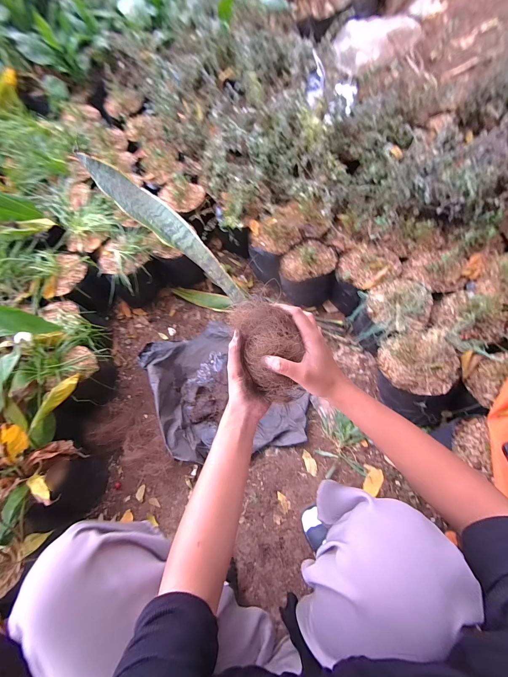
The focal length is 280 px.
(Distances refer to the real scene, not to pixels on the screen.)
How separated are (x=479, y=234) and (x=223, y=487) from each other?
834 millimetres

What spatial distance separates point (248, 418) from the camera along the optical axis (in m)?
0.366

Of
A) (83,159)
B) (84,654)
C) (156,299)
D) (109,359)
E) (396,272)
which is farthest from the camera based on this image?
(156,299)

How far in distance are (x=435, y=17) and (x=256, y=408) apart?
195.2 centimetres

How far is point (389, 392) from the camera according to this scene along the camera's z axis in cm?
62.7

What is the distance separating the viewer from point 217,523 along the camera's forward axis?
0.320 metres

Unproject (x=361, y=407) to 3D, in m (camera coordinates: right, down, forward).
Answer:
(0.131, 0.084, 0.343)

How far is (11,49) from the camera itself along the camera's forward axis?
3.428 ft

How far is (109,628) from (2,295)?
85.9 cm

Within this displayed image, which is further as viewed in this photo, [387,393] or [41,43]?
[41,43]

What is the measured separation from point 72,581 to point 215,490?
0.555 feet

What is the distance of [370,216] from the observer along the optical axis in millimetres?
776

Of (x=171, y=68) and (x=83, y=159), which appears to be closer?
(x=83, y=159)

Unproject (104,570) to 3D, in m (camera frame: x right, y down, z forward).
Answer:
(-0.166, 0.258, 0.313)

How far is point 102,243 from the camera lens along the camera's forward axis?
0.851 metres

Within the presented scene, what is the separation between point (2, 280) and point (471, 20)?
2.060 metres

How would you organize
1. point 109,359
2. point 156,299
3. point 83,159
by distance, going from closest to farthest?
point 83,159 < point 109,359 < point 156,299

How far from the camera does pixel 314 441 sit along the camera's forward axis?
0.723 m

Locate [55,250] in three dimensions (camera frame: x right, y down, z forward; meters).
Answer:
(-0.595, -0.265, 0.846)

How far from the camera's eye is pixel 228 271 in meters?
0.965

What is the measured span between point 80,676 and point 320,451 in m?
0.545

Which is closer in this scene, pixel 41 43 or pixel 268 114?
pixel 268 114

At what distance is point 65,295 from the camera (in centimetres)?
80.7
